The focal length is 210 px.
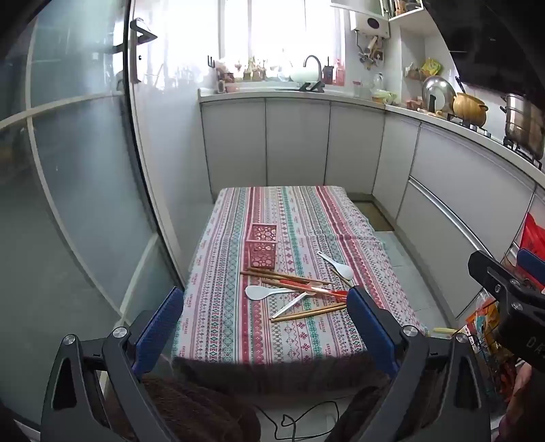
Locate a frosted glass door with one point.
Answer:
(68,170)

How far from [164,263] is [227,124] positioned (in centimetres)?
98.5

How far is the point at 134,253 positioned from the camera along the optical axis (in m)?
0.394

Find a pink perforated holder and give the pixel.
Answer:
(261, 250)

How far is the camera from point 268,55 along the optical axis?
1365 mm

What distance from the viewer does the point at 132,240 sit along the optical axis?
15.41 inches

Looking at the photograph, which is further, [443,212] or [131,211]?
[443,212]

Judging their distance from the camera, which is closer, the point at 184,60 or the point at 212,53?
the point at 184,60

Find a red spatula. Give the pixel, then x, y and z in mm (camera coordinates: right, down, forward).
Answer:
[317, 289], at (127, 150, 499)

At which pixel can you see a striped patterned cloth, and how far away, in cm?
[238,340], 40.4 cm

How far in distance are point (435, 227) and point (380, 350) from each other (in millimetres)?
1048

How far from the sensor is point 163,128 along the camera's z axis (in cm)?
69.4

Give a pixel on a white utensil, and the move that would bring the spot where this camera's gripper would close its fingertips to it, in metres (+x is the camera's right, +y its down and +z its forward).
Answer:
(290, 304), offset (0.055, 0.140, 0.334)

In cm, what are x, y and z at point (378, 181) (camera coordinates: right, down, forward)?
(82.0, -35.3, 134.5)

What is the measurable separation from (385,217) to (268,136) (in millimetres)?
969

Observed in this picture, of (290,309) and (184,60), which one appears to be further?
(184,60)

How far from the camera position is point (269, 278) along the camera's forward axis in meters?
0.549

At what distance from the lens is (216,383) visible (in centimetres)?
44.1

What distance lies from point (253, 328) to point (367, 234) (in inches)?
20.07

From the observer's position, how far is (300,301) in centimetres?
49.0

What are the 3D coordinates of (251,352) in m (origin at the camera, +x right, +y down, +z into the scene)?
(-0.031, 0.255, 0.383)

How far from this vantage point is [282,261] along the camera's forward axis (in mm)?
600
